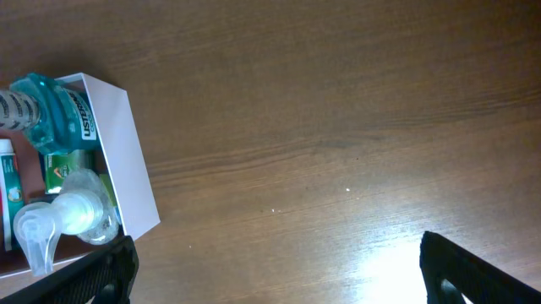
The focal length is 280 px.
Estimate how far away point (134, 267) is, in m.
0.09
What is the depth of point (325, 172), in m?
0.39
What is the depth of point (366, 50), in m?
0.38
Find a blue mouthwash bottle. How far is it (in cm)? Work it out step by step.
Pixel: (46, 110)
Edges: (49, 78), (49, 154)
Span in pixels = 154 − 78 = 76 px
Real span ≈ 7.3 cm
Depth = focal length × real span ÷ span in pixels = 280 × 7.3 ÷ 76 = 26.9 cm
